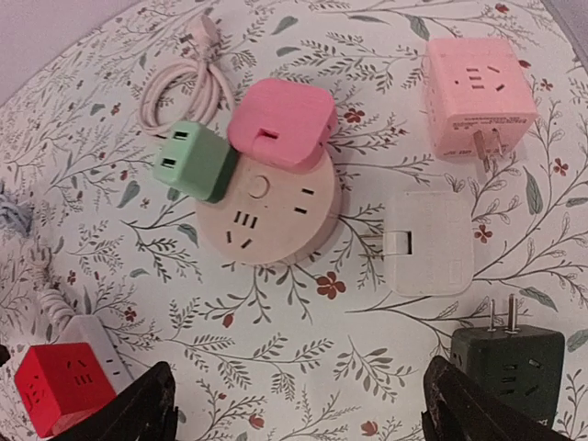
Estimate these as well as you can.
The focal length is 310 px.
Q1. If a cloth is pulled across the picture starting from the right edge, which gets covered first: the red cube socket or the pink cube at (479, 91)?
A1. the pink cube

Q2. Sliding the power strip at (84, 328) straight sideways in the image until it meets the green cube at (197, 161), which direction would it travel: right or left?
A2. right

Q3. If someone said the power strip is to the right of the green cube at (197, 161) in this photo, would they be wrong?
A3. yes

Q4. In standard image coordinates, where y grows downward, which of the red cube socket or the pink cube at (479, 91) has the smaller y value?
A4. the pink cube

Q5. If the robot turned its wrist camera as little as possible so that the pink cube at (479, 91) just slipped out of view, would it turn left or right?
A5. left

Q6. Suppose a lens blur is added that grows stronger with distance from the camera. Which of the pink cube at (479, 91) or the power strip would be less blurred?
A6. the pink cube

